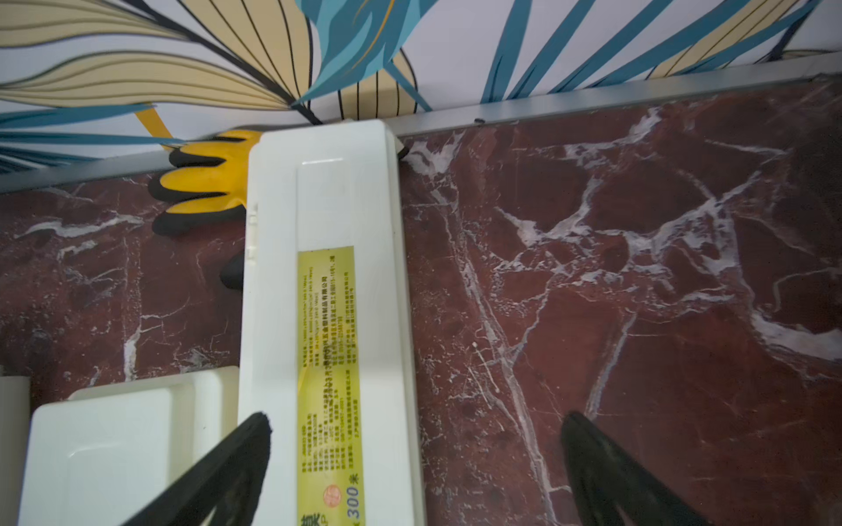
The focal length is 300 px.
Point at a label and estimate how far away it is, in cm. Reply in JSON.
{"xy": [331, 494], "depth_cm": 13.1}
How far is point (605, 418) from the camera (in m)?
0.21
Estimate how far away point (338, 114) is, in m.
0.29
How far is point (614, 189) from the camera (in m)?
0.24
